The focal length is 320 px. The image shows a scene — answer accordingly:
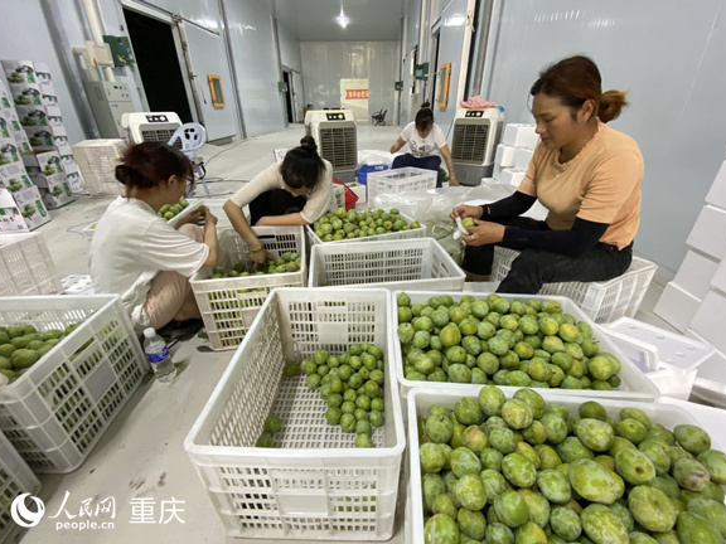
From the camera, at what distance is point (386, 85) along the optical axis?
2053 centimetres

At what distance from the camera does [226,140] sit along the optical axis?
1079 cm

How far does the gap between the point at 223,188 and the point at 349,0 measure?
12828 millimetres

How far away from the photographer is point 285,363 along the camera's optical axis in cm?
173

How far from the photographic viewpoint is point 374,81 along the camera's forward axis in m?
20.5

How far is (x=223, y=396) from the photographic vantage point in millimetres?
1042

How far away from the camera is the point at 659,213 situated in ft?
8.37

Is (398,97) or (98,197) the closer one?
(98,197)

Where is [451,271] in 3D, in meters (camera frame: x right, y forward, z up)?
(0.48, 1.71, 0.00)

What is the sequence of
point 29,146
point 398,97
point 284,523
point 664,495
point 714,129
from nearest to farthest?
point 664,495 < point 284,523 < point 714,129 < point 29,146 < point 398,97

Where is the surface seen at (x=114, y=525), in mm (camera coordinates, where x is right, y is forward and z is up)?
(-931, 1210, -950)

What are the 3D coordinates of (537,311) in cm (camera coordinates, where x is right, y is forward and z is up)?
(72, 131, -16)

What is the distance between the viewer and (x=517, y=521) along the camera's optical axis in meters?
0.65

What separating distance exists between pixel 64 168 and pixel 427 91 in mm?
9782

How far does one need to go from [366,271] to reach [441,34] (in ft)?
30.5

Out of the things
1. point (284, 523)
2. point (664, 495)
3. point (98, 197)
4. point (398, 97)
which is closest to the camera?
point (664, 495)

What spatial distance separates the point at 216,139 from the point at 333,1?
29.4 ft

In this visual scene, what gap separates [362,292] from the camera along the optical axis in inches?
58.6

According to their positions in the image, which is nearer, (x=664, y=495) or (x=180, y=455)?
(x=664, y=495)

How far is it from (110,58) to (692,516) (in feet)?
27.3

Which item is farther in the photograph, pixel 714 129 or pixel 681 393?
pixel 714 129

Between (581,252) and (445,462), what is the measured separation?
1.32 m

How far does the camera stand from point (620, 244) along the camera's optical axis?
1.67m
